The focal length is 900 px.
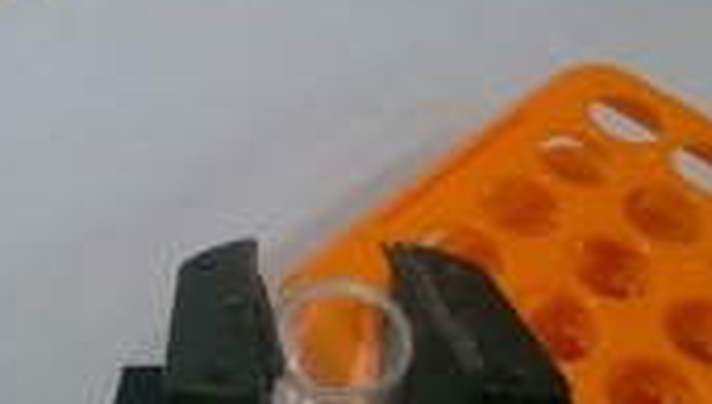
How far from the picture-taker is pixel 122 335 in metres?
0.22

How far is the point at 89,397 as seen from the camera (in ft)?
0.67

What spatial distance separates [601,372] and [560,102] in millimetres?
78

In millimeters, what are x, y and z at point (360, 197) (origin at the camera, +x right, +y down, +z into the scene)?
(0, -1, 265)

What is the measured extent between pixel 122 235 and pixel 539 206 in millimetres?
108

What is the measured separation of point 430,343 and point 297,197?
0.578ft

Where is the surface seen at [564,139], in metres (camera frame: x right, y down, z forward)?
(0.048, -0.014, 0.224)

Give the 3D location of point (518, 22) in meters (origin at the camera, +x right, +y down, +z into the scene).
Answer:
(0.055, -0.062, 0.339)

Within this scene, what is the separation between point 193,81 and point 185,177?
4.4 centimetres

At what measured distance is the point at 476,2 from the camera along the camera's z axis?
34.4 cm

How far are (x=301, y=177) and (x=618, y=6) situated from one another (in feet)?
0.51

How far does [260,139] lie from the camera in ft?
0.90

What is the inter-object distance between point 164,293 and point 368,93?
4.12 inches

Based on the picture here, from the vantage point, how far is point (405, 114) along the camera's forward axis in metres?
0.29

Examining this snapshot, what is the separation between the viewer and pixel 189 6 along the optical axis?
319 millimetres

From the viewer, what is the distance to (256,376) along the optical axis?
0.08 meters

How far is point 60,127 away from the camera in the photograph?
26.6 cm

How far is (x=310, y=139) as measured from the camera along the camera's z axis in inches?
10.99
